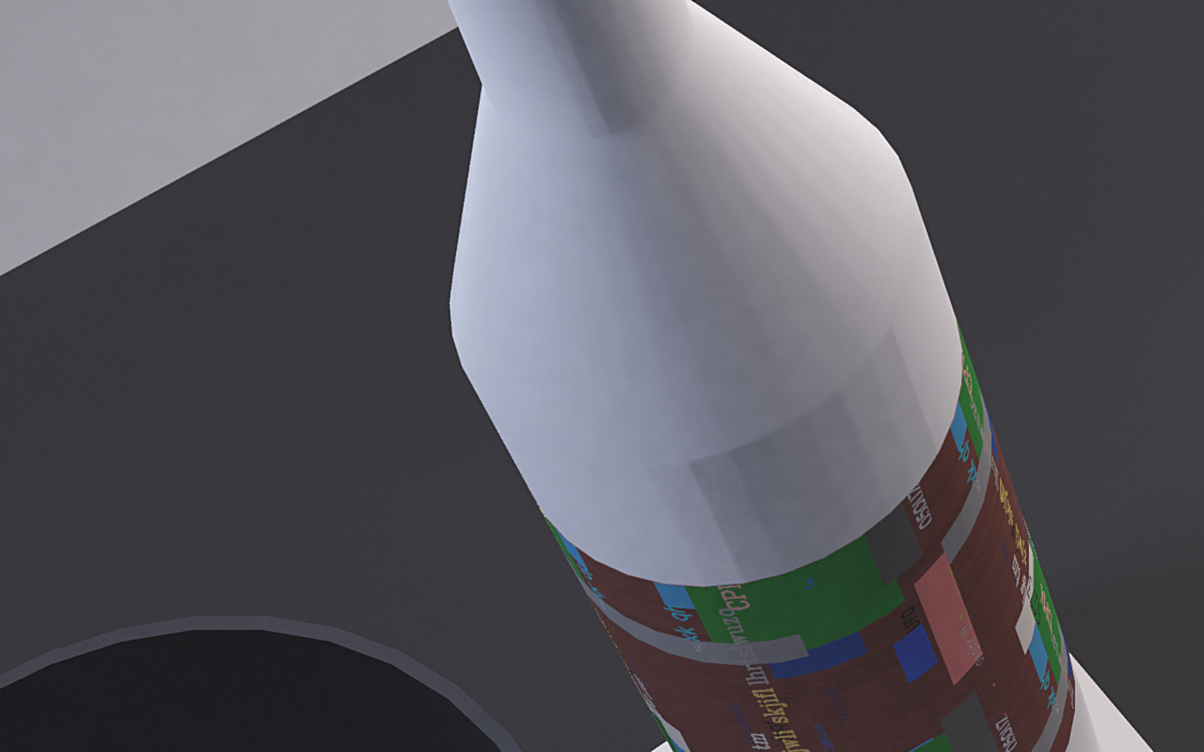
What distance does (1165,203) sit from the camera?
0.75 metres

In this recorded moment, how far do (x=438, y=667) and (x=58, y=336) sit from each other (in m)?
0.15

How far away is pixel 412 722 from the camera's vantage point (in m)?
0.63

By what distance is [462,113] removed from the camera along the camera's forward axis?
0.82 meters

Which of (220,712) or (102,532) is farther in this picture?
(102,532)

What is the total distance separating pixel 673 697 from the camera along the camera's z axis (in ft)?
1.90

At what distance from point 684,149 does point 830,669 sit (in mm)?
113

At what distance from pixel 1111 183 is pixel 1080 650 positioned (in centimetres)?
12.0

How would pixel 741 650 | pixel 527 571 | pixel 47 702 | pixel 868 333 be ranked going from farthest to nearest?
pixel 527 571, pixel 47 702, pixel 741 650, pixel 868 333

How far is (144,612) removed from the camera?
0.76 m

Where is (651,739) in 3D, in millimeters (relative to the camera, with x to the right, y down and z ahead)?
(10, 76, 704)

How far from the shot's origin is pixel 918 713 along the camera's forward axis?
577 millimetres

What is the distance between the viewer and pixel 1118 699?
26.72 inches

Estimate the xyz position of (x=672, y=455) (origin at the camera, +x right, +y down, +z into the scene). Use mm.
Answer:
(11, 12, 507)

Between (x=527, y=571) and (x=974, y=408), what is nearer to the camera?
(x=974, y=408)

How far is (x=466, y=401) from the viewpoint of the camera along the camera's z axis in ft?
2.52

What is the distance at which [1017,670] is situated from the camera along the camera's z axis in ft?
1.95

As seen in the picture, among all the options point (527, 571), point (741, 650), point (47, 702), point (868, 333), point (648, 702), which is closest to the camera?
point (868, 333)

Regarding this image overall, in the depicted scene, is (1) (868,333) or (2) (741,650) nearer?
(1) (868,333)

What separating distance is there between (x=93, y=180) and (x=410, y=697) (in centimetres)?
158.9

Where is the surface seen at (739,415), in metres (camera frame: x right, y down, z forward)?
(0.021, 0.006, 0.504)

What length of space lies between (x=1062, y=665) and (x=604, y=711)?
0.408ft

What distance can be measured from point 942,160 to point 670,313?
0.29 metres
